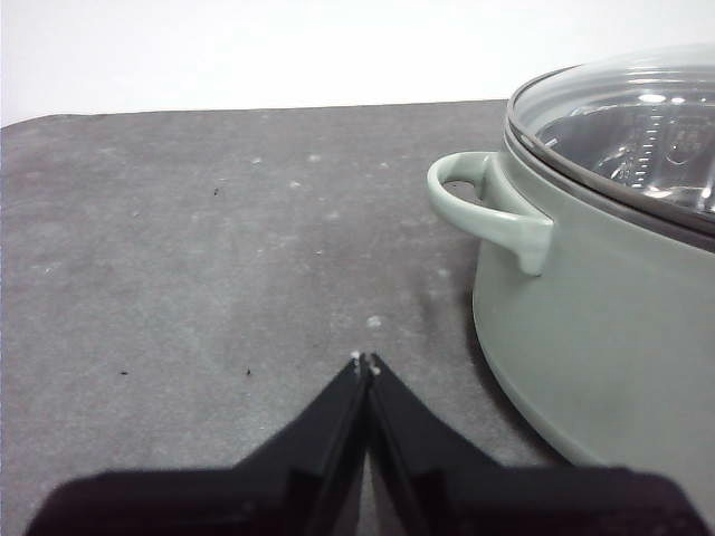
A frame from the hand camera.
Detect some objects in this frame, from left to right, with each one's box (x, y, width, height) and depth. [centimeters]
light green cooking pot: [428, 46, 287, 477], 18.0 cm
clear glass lid: [508, 45, 207, 188], 29.8 cm

